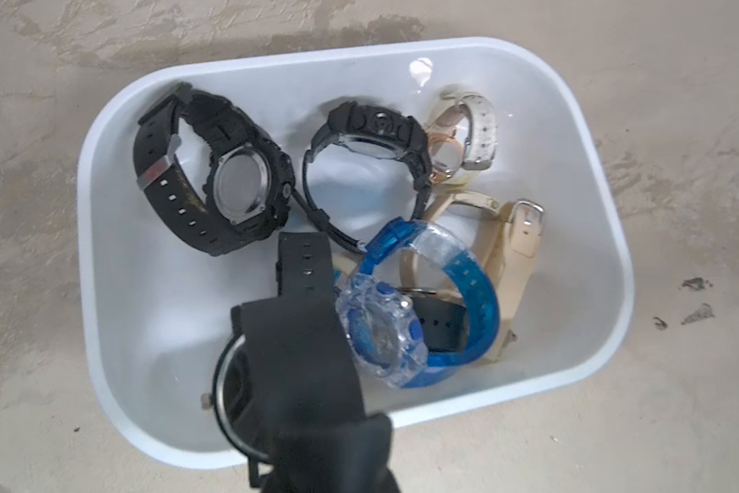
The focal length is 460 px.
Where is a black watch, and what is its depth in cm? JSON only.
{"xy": [216, 213], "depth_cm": 19.7}
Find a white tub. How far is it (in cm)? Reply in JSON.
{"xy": [161, 294], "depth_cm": 24.5}
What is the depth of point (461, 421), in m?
0.25
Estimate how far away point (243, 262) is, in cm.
25.6
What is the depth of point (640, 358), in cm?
27.3
